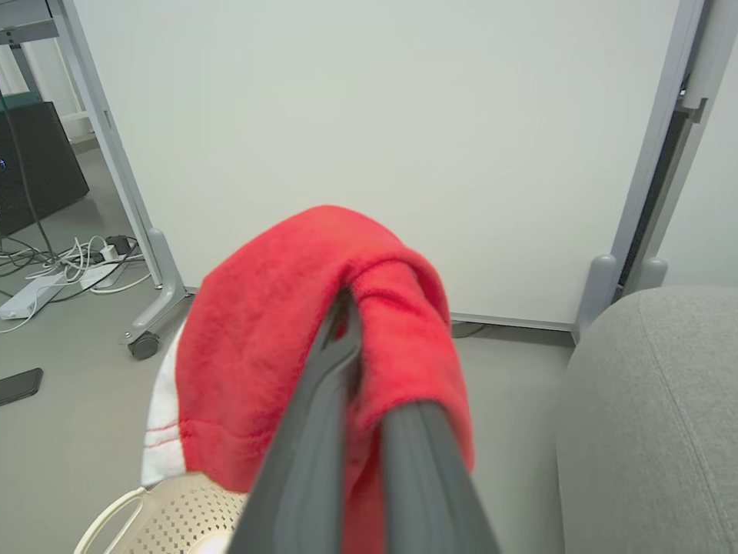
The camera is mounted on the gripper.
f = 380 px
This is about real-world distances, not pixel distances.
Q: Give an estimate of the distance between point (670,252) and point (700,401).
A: 45.9 cm.
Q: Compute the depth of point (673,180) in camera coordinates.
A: 57.0 cm.
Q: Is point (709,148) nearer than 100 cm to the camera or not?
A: Yes.
